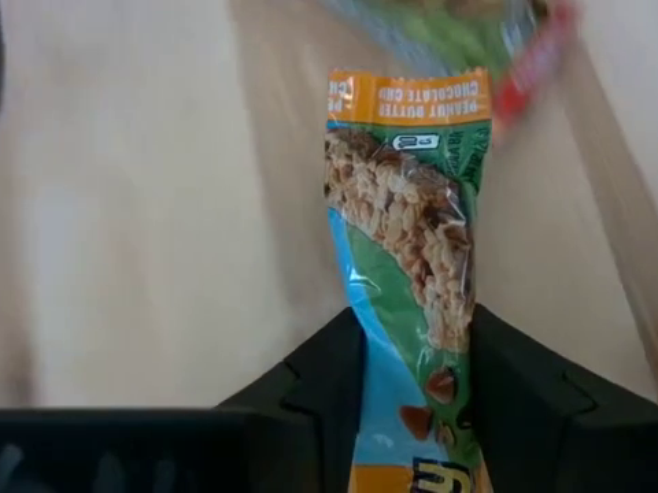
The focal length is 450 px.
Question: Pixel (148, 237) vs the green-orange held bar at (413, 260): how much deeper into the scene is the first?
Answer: Approximately 5.6cm.

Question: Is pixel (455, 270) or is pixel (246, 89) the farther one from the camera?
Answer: Looks like pixel (246, 89).

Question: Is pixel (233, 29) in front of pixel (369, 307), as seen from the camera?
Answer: nope

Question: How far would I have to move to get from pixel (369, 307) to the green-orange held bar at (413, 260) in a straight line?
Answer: Looks like 1.3cm.

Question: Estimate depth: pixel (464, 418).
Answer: Around 8.5cm.

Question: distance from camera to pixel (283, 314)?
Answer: It's about 13.1cm away.

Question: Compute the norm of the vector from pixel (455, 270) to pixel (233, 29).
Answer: ~11.3cm

